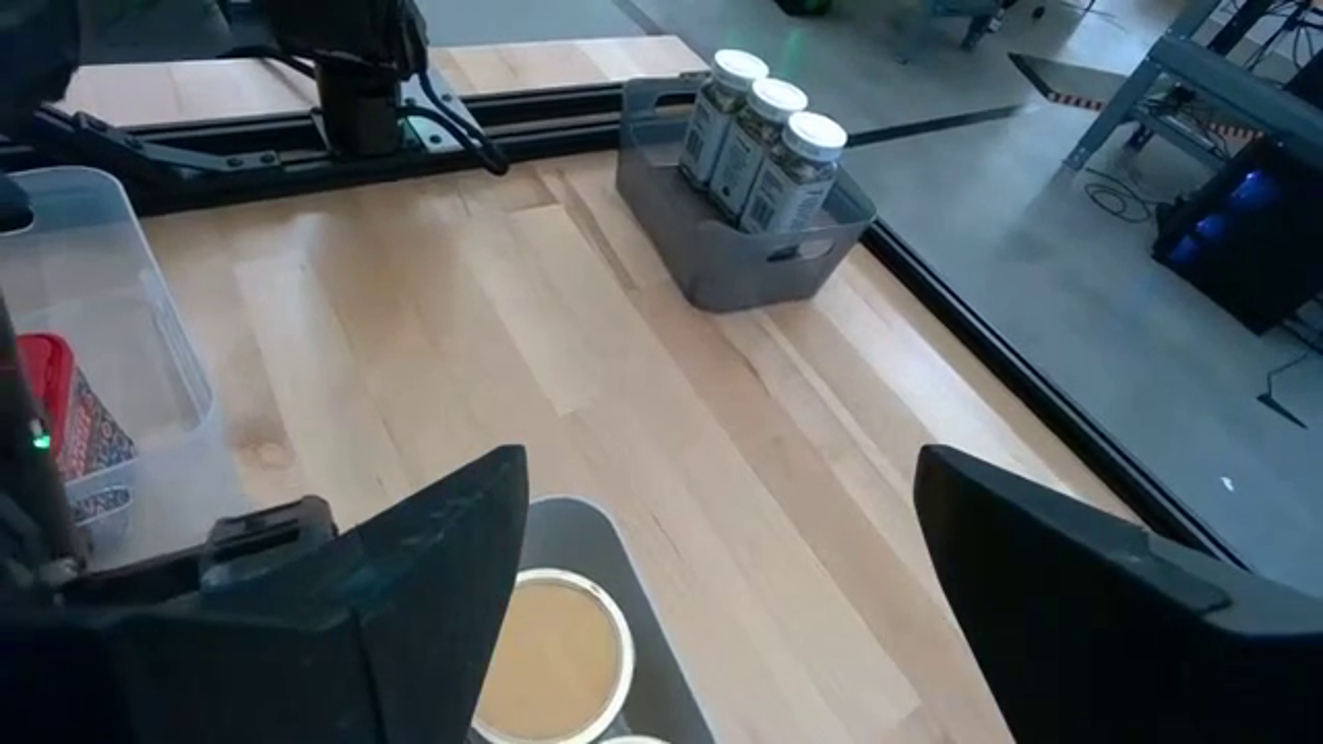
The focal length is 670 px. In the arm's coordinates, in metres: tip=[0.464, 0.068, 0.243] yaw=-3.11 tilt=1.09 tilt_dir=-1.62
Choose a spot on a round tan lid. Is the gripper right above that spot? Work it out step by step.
Round tan lid: pixel (563, 660)
Spot straight below the gripper: (623, 714)
Offset right in the image ≈ -0.021 m
Offset up in the image ≈ 0.016 m
Image right, in the arm's axes = (cos(yaw), sin(yaw)) = (cos(-3.11), sin(-3.11)) = (-1.000, -0.032)
Image up, in the arm's axes = (-sin(yaw), cos(yaw)) = (0.032, -1.000)
Move = offset right × image right + offset up × image up = -0.021 × (-1.000, -0.032) + 0.016 × (0.032, -1.000) = (0.022, -0.015) m
New position = tip + move = (0.464, 0.068) + (0.022, -0.015) = (0.486, 0.053) m
Distance to move = √(0.022² + (-0.015)²) = 0.027 m
Lined up (within 0.02 m)? 0.027 ≥ 0.02, so no
